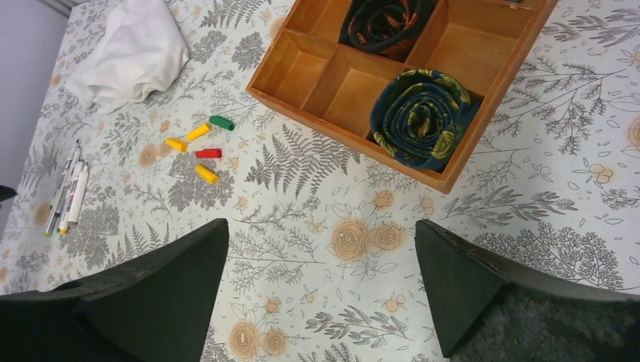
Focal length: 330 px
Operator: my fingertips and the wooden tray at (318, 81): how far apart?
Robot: 24.9 cm away.
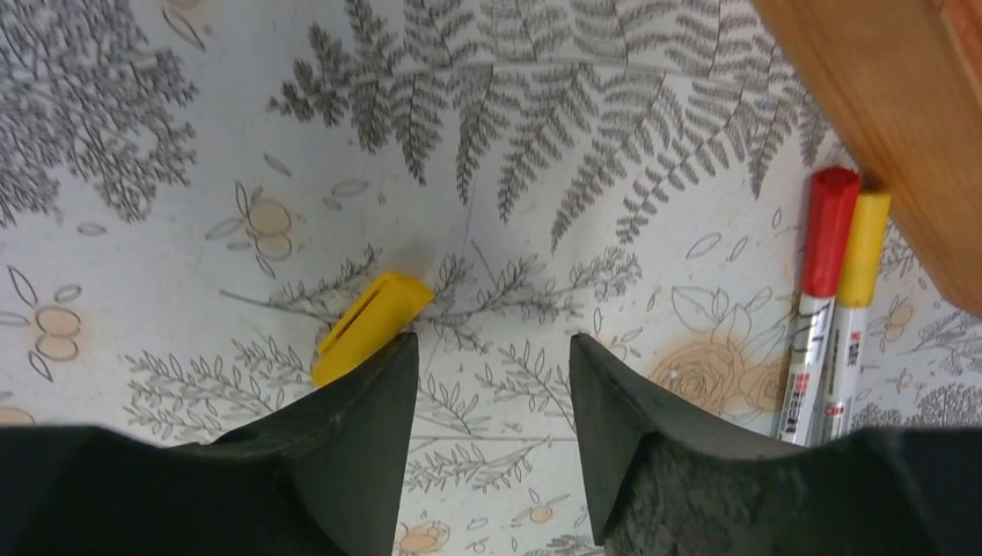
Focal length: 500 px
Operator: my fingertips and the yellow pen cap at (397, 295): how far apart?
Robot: 3.2 cm away.
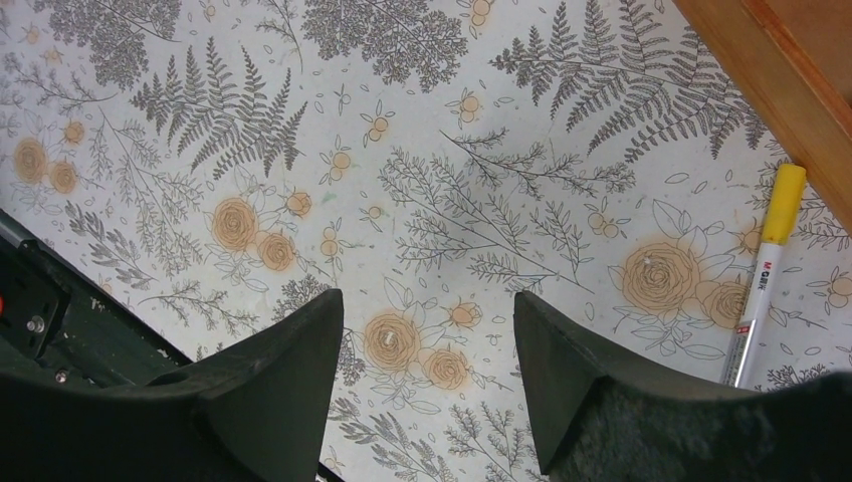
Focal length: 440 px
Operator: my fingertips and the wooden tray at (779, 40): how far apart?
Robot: 19.3 cm away.
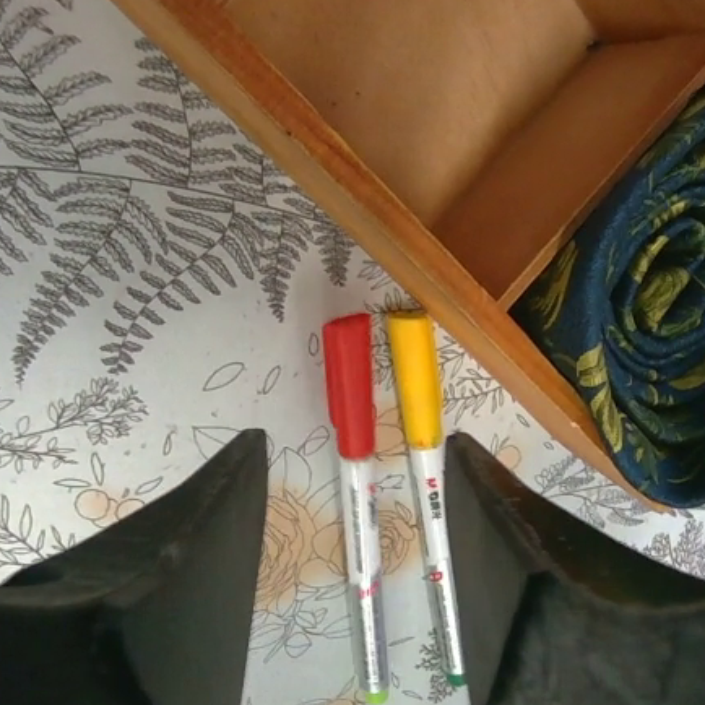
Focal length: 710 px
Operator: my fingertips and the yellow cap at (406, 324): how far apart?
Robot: 5.4 cm away.
